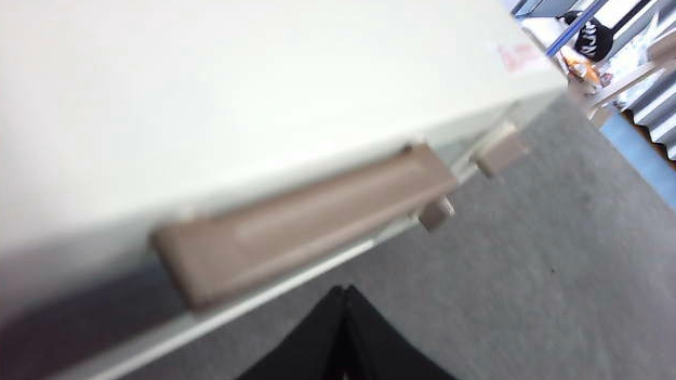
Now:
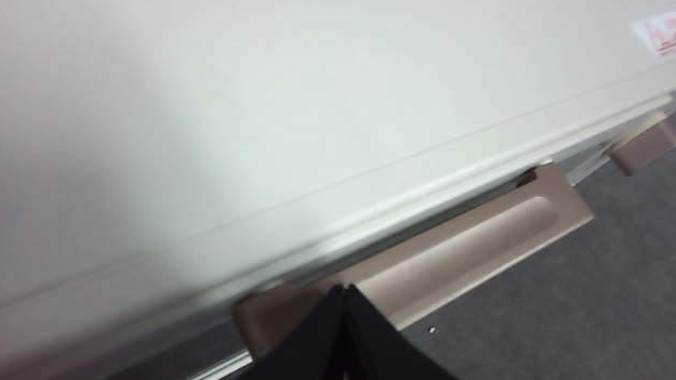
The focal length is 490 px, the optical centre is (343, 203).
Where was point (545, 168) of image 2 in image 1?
[420, 149]
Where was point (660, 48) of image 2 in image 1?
[508, 67]
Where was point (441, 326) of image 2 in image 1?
hidden
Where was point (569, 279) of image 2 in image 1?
[447, 283]
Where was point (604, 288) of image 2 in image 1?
[475, 291]
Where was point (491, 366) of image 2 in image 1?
hidden
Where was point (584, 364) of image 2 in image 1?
[461, 357]
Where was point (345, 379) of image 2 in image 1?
on the gripper
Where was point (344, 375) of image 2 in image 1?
on the gripper
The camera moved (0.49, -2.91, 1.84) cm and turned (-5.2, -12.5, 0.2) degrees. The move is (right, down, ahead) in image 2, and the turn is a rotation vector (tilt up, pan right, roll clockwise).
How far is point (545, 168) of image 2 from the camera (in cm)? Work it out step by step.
Same point in image 1: (420, 149)
Lens distortion: small
Corrected for the turn = (420, 149) rotated by (5.2, 12.5, -0.2) degrees = (537, 98)
Parallax in y = 98 − 168 = -70 px
Pixels from centre = 98 − 203 = -105 px
Depth = (focal length × move down − pixels from centre × move ahead) / parallax = (490 × (-2.91) − (-105) × 1.84) / (-70) = (-1425.9 − (-193.2)) / (-70) = -1232.7 / (-70) = 17.6 cm
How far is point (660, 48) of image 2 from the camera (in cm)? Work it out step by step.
Same point in image 1: (508, 67)
Lens distortion: small
Corrected for the turn = (508, 67) rotated by (5.2, 12.5, -0.2) degrees = (646, -1)
Parallax in y = -1 − 48 = -49 px
Pixels from centre = -1 − 203 = -204 px
Depth = (focal length × move down − pixels from centre × move ahead) / parallax = (490 × (-2.91) − (-204) × 1.84) / (-49) = (-1425.9 − (-375.36)) / (-49) = -1050.54 / (-49) = 21.4 cm
